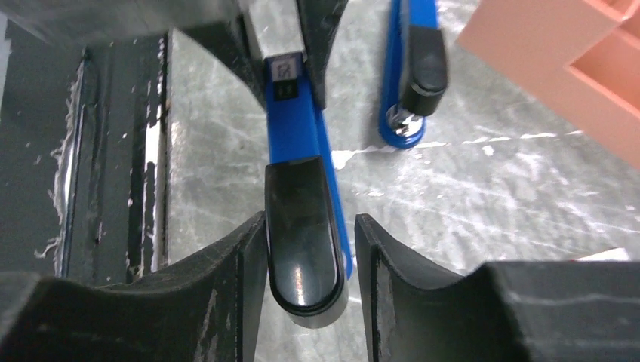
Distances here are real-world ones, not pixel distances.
* **the spot at pixel column 387, row 84–the spot at pixel column 112, row 173 distance:** 23 centimetres
* **the spot at pixel column 444, row 280 ↔ the spot at pixel column 81, row 105 distance:** 30 centimetres
* **lens-to-spot at pixel column 109, row 204 distance:** 24 centimetres
* **the spot at pixel column 112, row 173 distance from viewpoint:** 24 centimetres
